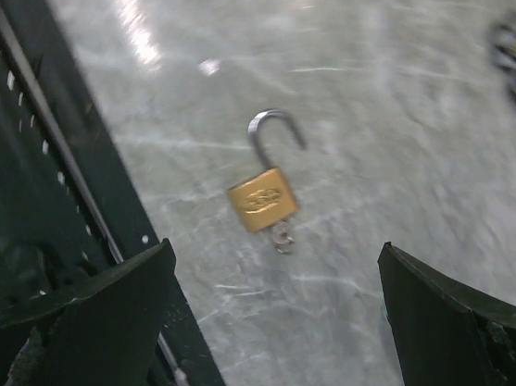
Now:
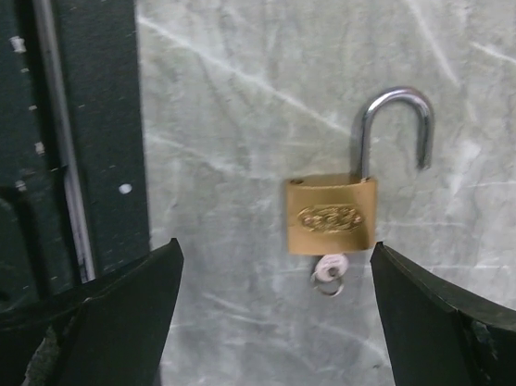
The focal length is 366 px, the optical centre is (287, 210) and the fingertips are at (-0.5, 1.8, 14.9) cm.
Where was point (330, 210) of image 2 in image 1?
[256, 195]
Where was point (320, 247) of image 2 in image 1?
[264, 221]
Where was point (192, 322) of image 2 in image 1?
[217, 309]
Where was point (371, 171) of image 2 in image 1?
[275, 164]
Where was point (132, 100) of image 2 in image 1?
[127, 182]
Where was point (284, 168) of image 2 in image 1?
[225, 184]
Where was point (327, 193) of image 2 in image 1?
[250, 186]
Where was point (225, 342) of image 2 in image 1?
[244, 317]
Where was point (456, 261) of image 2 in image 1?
[361, 196]
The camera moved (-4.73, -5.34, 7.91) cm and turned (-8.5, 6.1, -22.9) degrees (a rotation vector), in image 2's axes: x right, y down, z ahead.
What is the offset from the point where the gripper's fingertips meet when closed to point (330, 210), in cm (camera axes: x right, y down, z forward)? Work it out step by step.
Same point in image 1: (256, 195)
Lens distortion: small
Corrected for the turn = (256, 195) rotated by (8.5, -6.1, 22.9) degrees = (236, 121)
Shift in x = 236 - 330 = -94 px
Pixels from centre = 236 - 287 = -51 px
Depth = (focal length * move right - pixels from centre * move ahead) / shift = (366 * (-4.73) - (-51) * 7.91) / (-94) = (-1731.18 - (-403.41)) / (-94) = -1327.77 / (-94) = 14.1 cm
Right of the camera = (x - centre x) * depth / focal length = (330 - 287) * 14.1 / 366 = 1.7 cm
Down from the camera = (y - centre y) * depth / focal length = (210 - 210) * 14.1 / 366 = 0.0 cm
From the fingertips = (right, down, depth) - fingertips = (1.7, 0.0, 14.1) - (-0.5, 1.8, 14.9) = (2.2, -1.8, -0.8) cm
Between the fingers? maybe
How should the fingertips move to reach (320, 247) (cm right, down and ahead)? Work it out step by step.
Same point in image 1: (264, 221)
Lens distortion: small
Corrected for the turn = (264, 221) rotated by (8.5, -6.1, 22.9) degrees = (233, 150)
Shift in y = 150 - 247 = -97 px
Pixels from centre = 150 - 210 = -60 px
Depth = (focal length * move down - pixels from centre * move ahead) / shift = (366 * (-5.34) - (-60) * 7.91) / (-97) = (-1954.44 - (-474.6)) / (-97) = -1479.84 / (-97) = 15.3 cm
Right of the camera = (x - centre x) * depth / focal length = (320 - 287) * 15.3 / 366 = 1.4 cm
Down from the camera = (y - centre y) * depth / focal length = (247 - 210) * 15.3 / 366 = 1.5 cm
From the fingertips = (right, down, depth) - fingertips = (1.4, 1.5, 15.3) - (-0.5, 1.8, 14.9) = (1.9, -0.3, 0.4) cm
Between the fingers? yes
